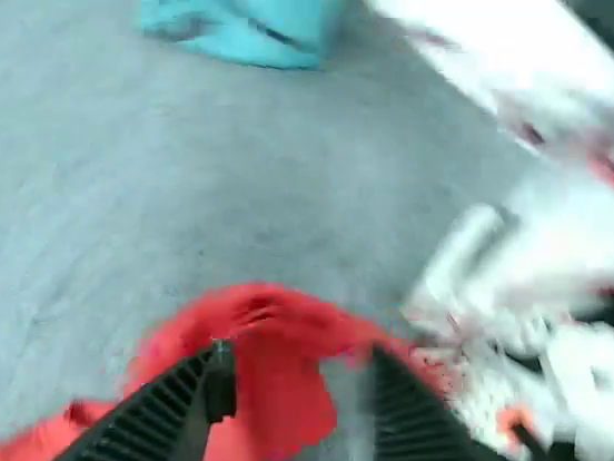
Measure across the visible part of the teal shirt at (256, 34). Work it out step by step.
Physical span ≈ 14.3 cm
Edges: (147, 34), (328, 34)
Apparent span = 328 - 147 = 181 px
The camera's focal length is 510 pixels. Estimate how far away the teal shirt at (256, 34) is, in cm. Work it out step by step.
Distance from the camera = focal length · physical span / apparent span = 510 · 14.3 / 181 = 40.3 cm
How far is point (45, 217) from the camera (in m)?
0.359
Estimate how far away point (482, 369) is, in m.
0.302
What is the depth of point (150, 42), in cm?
39.5
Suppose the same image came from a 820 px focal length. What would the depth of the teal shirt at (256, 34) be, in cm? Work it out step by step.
Distance from the camera = focal length · physical span / apparent span = 820 · 14.3 / 181 = 64.8 cm
